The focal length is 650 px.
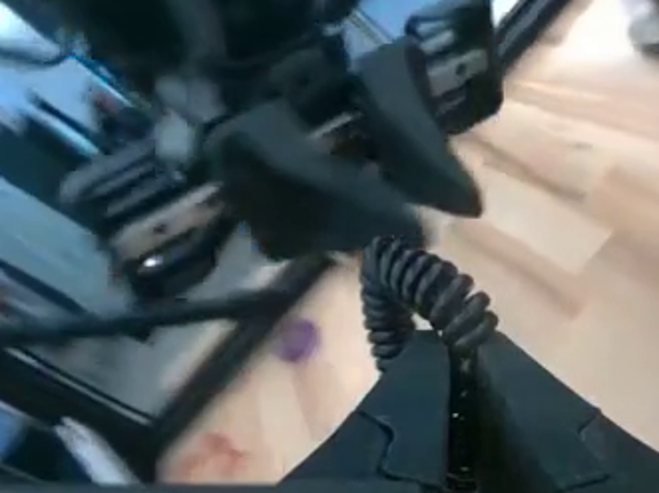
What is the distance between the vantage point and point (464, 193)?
193 millimetres

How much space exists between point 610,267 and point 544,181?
0.429 feet

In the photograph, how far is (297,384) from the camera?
0.61 m

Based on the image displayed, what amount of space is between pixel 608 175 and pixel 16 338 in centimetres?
57.7

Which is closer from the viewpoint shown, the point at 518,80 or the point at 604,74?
the point at 604,74

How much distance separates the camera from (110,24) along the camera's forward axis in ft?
0.91

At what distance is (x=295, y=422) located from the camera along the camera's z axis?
22.58 inches

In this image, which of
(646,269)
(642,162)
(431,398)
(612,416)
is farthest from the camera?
(642,162)

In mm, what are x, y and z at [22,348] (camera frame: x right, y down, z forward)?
(-306, 104, 690)

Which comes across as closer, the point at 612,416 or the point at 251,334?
the point at 612,416

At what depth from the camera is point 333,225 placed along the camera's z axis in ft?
0.68

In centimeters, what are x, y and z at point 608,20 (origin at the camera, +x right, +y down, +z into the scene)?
(26.3, -21.4, 58.3)

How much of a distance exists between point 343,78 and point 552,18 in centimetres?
51.8

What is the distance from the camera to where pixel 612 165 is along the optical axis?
1.466ft

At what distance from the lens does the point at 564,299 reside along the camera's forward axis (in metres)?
0.40

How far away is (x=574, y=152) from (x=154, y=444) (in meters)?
0.55

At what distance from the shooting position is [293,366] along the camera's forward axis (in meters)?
0.64

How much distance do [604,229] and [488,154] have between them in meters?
0.20

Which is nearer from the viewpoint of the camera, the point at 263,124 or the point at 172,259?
the point at 263,124

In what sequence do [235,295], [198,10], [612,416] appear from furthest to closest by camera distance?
[235,295]
[612,416]
[198,10]

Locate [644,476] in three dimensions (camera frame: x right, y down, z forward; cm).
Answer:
(3.0, 2.2, 5.8)

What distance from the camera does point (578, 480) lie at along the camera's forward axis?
58 millimetres

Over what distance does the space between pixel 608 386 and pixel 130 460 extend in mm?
562
